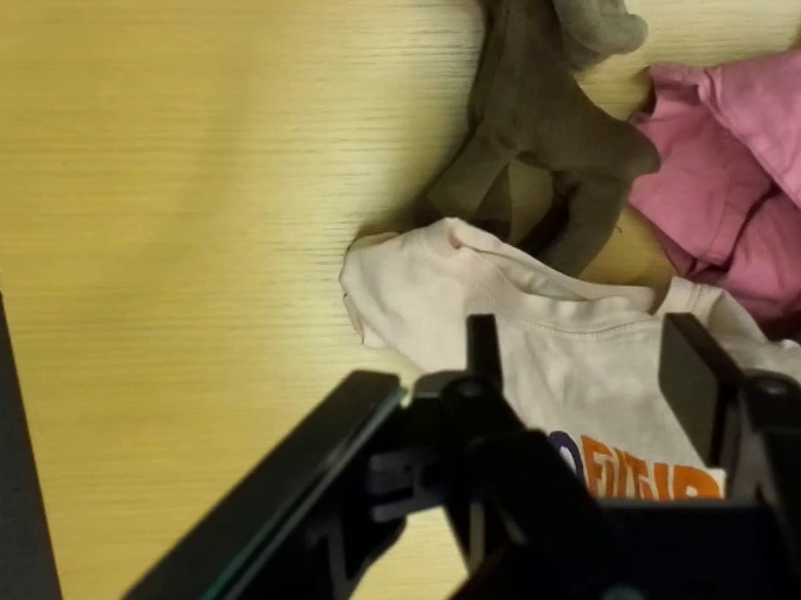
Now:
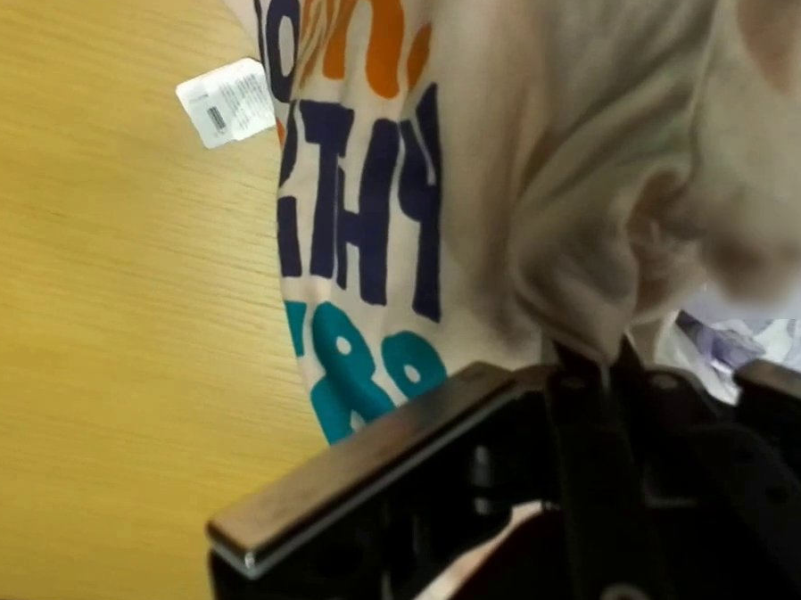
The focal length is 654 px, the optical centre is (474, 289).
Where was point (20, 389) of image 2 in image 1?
out of view
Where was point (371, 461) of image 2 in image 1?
on the gripper
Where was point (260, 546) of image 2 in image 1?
on the gripper
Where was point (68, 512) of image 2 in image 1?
out of view
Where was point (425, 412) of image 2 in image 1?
on the gripper
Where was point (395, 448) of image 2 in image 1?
on the gripper
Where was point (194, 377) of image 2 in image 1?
out of view
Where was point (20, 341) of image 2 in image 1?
out of view
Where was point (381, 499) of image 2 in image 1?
on the gripper
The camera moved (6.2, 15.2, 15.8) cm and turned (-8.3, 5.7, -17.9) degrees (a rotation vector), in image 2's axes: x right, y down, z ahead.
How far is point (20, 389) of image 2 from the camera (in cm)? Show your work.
Match in image 1: out of view, so can't triangulate
Depth by eye ≈ 37.1 cm
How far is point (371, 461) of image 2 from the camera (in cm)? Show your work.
Match in image 1: it moves with the camera, so can't triangulate
Depth by eye ≈ 10.0 cm
